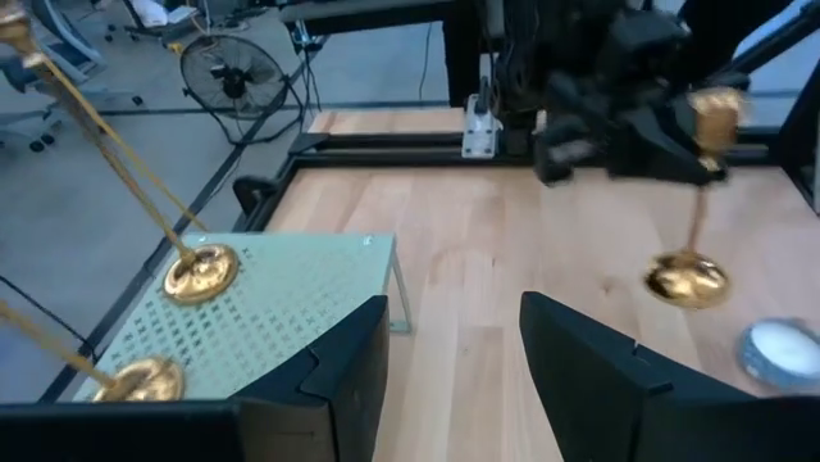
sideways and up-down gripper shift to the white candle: 32.3cm to the right, then 16.3cm down
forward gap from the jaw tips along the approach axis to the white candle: 21.3cm
